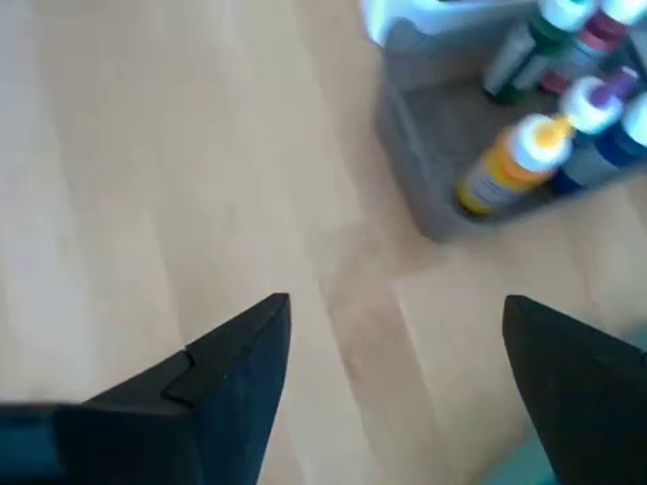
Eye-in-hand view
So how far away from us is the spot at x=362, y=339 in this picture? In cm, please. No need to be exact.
30 centimetres.

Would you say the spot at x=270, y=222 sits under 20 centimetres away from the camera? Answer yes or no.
No.

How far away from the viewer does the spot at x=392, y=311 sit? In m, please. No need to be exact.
0.30 metres.

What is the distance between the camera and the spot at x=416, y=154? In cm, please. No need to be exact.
27 centimetres.

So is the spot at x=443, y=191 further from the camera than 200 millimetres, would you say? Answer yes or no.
Yes.

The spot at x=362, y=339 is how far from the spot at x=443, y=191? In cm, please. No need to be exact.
12 centimetres.

